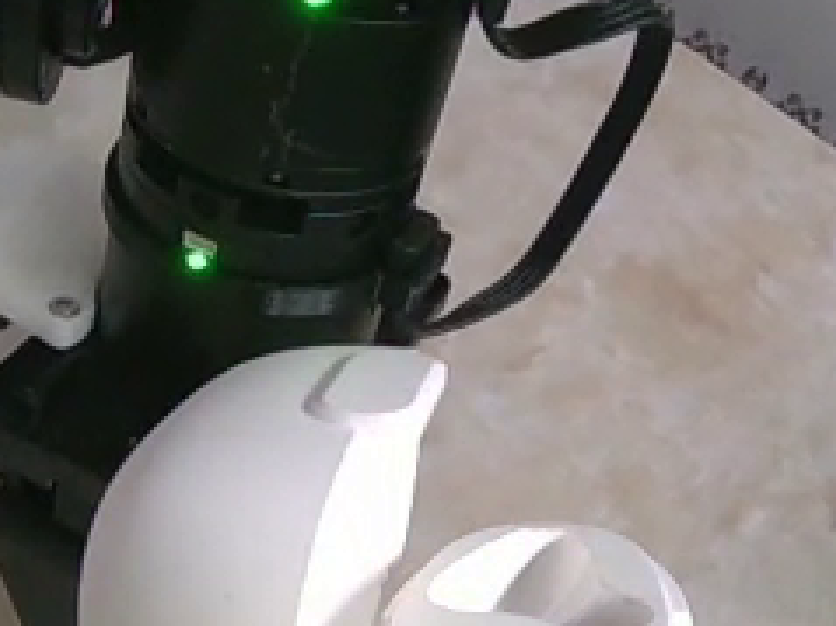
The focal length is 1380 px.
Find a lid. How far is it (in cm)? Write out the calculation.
Position in the image: (246, 533)
Opposite edges: (98, 508), (378, 595)
Size in pixels = sqrt((378 - 98)^2 + (595 - 508)^2) = 293 px
Physical size ≈ 1.6 cm
Distance from the camera = focal length * physical size / size in pixels = 1380 * 1.6 / 293 = 7.5 cm
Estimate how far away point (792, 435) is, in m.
0.501
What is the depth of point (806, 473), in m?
0.492
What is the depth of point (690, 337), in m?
0.515
